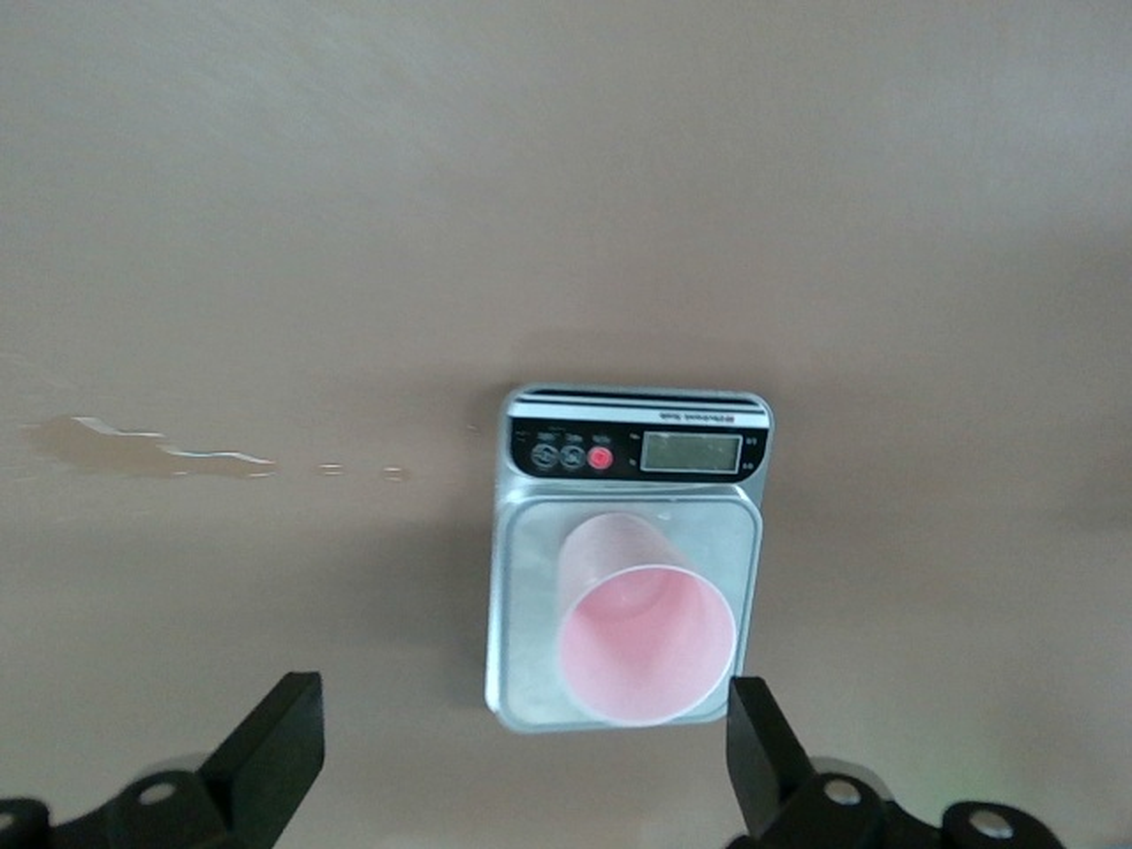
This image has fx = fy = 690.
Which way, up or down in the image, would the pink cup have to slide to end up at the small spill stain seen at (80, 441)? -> Up.
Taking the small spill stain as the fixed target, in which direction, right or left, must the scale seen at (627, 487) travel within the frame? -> Left.
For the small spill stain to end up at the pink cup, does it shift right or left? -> Right.
